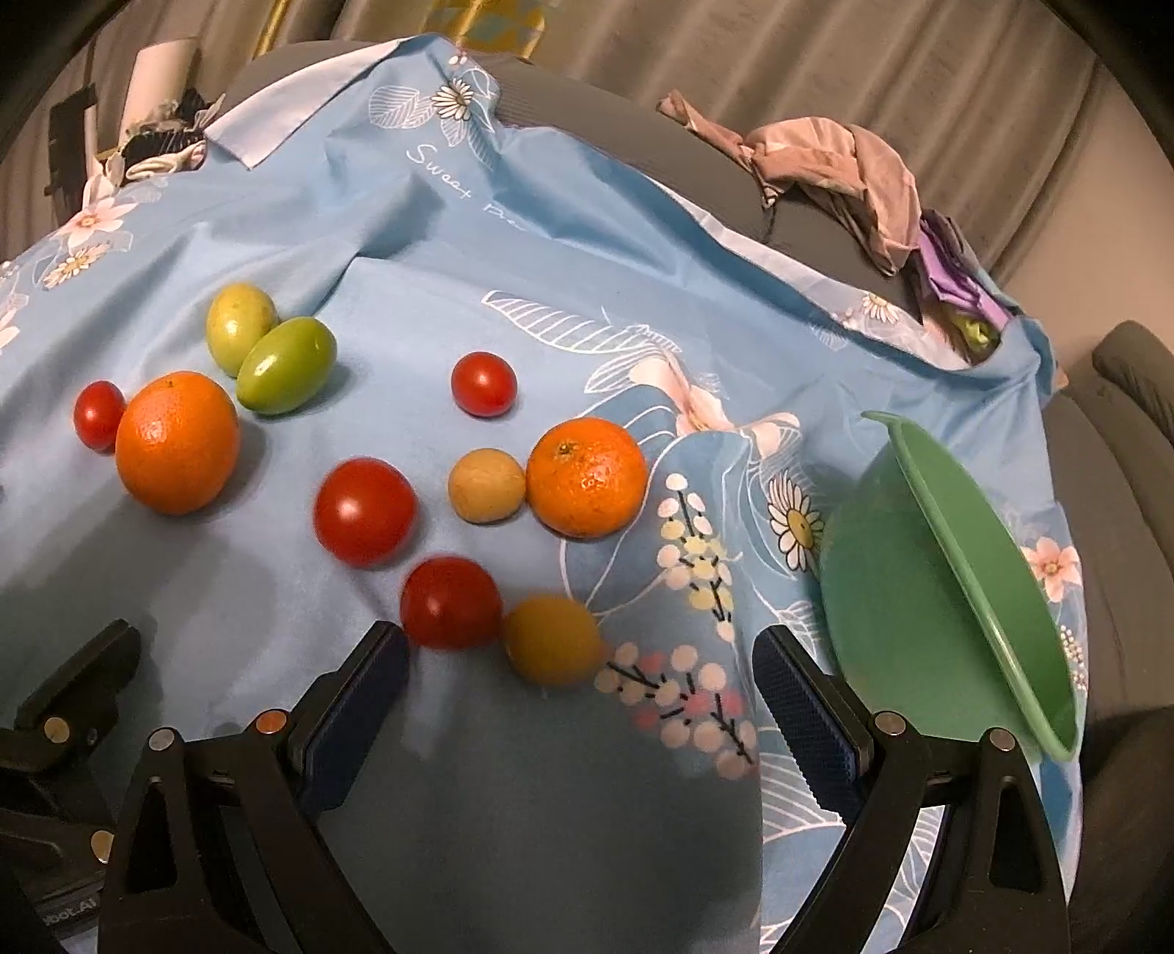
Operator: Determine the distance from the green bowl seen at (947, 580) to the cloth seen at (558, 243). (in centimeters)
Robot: 43.8 cm
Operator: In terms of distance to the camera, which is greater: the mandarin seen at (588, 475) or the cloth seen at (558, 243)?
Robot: the cloth
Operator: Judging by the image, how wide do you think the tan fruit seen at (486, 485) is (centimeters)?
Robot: 2.6 cm
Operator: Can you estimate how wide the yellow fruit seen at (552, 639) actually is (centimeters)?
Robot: 2.5 cm
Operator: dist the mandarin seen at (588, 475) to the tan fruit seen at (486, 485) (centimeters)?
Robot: 3.2 cm
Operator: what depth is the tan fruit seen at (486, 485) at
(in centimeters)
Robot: 14.0 cm
